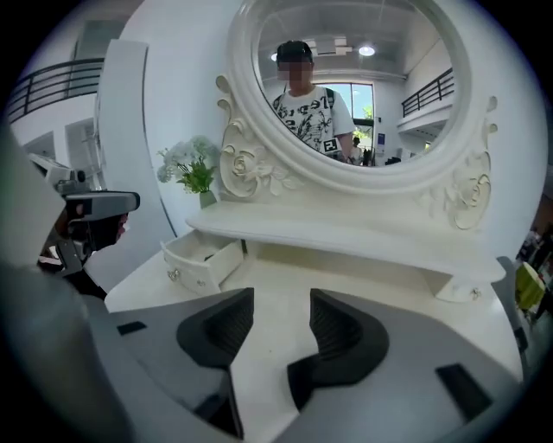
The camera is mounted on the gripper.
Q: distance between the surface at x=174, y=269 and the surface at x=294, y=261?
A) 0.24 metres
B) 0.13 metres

A)

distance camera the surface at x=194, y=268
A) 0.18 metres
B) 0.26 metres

A)

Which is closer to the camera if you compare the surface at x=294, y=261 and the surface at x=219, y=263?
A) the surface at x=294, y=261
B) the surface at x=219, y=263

B)

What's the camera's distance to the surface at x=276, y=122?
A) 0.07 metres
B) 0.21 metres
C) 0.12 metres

B)

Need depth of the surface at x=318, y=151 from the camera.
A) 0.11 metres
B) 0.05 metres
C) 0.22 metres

C)

